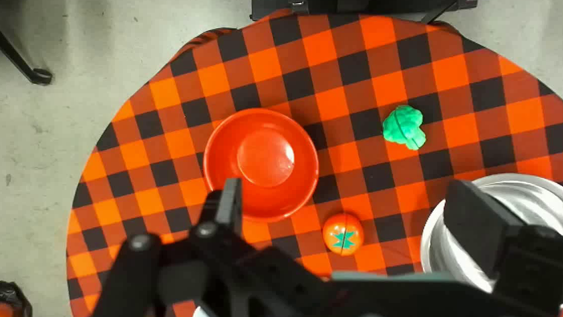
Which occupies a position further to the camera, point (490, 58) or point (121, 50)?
point (121, 50)

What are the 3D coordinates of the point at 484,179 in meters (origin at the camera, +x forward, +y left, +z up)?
(0.458, -0.247, -0.026)

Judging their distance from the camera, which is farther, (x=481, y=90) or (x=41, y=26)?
(x=41, y=26)

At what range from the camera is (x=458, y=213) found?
5.95 inches

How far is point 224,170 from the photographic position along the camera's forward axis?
0.568 metres

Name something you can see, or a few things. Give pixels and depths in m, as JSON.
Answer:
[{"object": "tomato", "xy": [344, 234], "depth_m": 0.532}]

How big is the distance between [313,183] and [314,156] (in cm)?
3.8

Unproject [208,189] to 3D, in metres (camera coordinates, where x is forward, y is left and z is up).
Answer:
(0.596, 0.118, -0.050)

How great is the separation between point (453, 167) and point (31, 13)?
1.587m

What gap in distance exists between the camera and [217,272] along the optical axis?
0.105 m

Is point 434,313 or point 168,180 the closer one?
point 434,313

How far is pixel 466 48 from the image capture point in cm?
49.7

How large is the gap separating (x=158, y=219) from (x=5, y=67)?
1.316 m

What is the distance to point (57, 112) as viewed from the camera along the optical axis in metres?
1.462

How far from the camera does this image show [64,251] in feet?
5.290

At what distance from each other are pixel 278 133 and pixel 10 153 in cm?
150.8

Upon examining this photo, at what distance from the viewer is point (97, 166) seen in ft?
2.047

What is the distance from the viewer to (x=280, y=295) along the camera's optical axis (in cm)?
8.5
